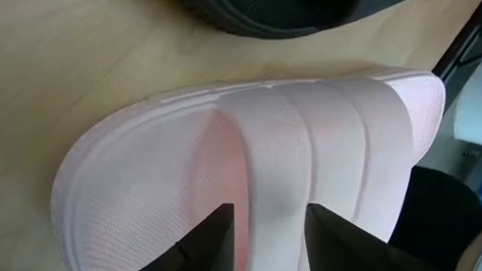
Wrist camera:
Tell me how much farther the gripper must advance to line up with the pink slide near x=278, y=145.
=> 0.009 meters
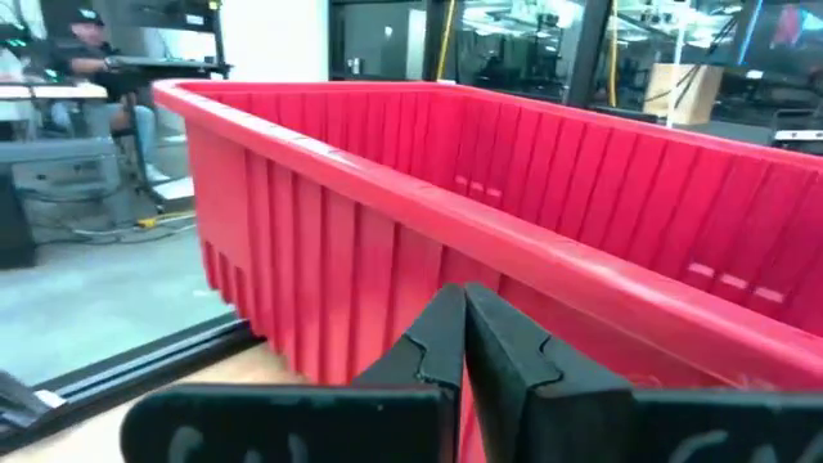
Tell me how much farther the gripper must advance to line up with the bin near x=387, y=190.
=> 0.086 meters
